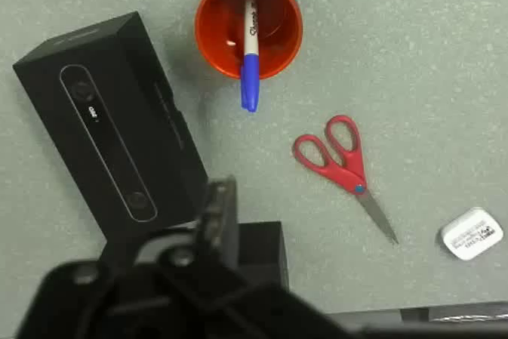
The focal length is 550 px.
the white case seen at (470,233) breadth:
64 mm
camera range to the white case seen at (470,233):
618 mm
